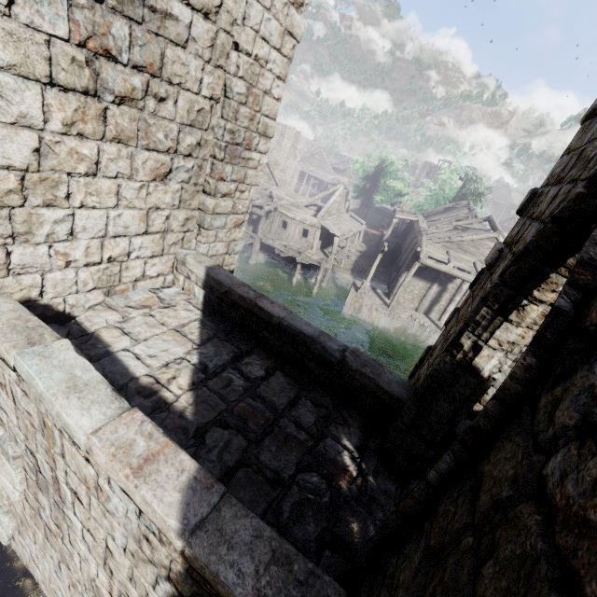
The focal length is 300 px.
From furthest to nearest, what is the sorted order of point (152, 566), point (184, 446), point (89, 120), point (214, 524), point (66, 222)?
1. point (66, 222)
2. point (89, 120)
3. point (184, 446)
4. point (152, 566)
5. point (214, 524)

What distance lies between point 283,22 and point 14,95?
4.14m

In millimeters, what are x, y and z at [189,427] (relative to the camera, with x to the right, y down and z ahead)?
(-1365, 1622, 3748)

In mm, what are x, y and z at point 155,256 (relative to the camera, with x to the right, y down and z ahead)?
(-2762, -801, 5758)

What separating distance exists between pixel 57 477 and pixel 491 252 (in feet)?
21.2

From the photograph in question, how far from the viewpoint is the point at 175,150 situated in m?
4.95

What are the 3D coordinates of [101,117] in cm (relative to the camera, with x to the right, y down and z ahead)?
(-256, -235, 387)

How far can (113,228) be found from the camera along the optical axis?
15.7ft

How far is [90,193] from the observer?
4250mm

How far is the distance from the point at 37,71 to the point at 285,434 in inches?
202

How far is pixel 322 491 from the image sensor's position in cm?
361

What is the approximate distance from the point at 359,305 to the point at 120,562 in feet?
76.4

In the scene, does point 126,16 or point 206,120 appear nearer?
point 126,16

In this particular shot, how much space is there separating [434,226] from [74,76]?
3163 cm

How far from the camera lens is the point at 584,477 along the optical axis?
932 millimetres

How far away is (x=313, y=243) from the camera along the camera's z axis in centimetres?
2862

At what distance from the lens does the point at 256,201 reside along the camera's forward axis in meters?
28.4

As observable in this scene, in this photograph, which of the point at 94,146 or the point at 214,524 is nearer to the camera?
the point at 214,524

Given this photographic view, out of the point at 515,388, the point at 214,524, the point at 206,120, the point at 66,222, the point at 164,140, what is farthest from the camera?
the point at 206,120

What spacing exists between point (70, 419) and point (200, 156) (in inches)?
179

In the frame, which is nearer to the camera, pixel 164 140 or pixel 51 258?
pixel 51 258

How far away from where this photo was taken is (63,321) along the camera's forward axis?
4.89 m

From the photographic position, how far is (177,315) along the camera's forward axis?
5.58m
